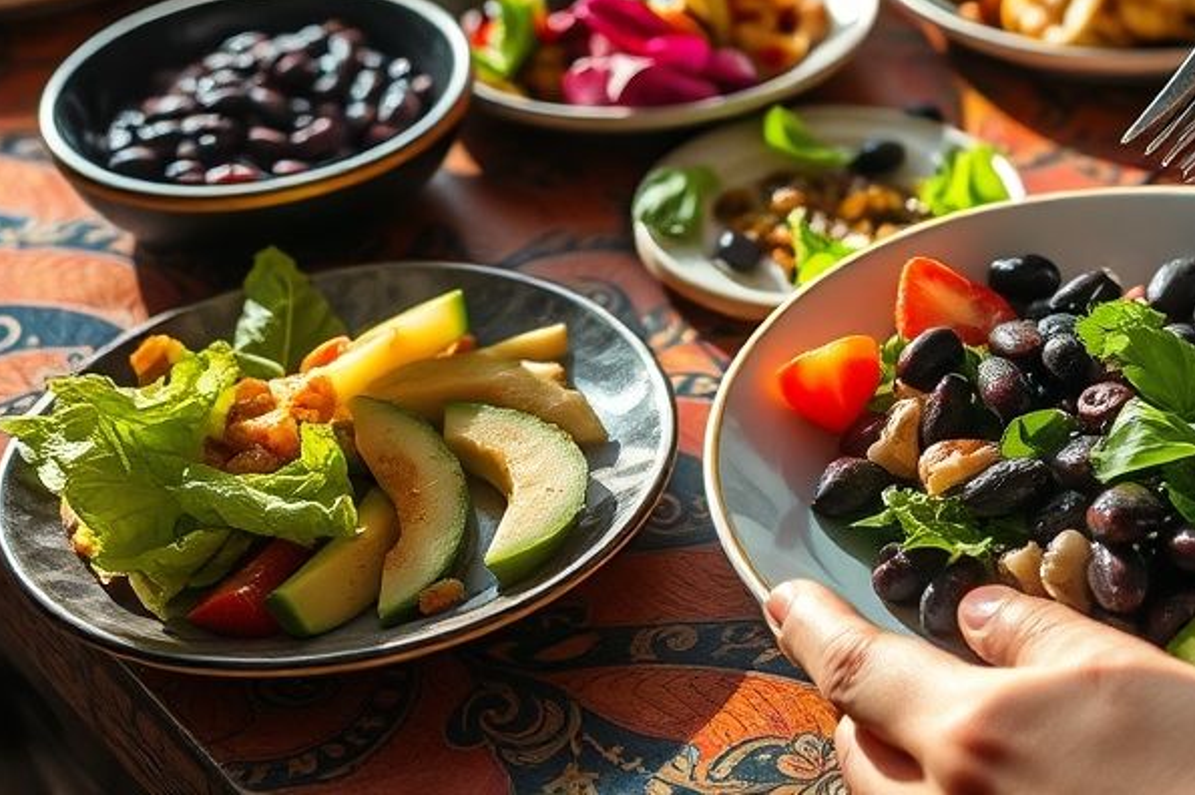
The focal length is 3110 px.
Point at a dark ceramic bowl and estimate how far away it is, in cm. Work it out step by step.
Location: (262, 199)
Edges: (45, 137), (468, 81)
Size in pixels = √((468 - 45)² + (137 - 81)²) = 427 px
True size ≈ 15.3 cm
Depth = focal length × true size / size in pixels = 3110 × 15.3 / 427 = 111.4 cm
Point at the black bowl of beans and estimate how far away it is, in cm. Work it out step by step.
Location: (258, 109)
Edges: (45, 141), (468, 73)
Size in pixels = √((468 - 45)² + (141 - 73)²) = 428 px
True size ≈ 15.5 cm
Depth = focal length × true size / size in pixels = 3110 × 15.5 / 428 = 112.6 cm
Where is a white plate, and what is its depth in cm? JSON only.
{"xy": [1081, 57], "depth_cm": 117.9}
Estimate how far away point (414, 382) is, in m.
0.998
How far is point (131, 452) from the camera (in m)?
0.935
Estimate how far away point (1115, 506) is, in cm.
90.5
